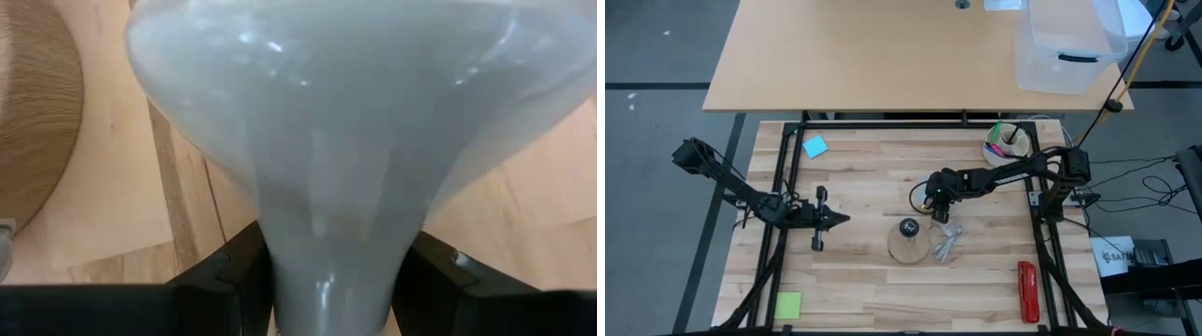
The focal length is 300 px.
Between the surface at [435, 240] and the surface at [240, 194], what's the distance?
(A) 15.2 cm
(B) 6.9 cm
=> B
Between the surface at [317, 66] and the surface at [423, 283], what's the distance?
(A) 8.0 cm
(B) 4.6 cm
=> A
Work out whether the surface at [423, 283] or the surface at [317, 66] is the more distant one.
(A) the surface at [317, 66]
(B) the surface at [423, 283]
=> A
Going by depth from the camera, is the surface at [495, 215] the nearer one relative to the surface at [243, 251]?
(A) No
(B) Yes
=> A
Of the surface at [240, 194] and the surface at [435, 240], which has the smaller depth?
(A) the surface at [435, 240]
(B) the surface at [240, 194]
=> A
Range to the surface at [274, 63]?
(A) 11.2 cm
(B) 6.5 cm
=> A
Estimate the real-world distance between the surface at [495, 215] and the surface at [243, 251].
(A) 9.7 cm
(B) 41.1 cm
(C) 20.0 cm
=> A
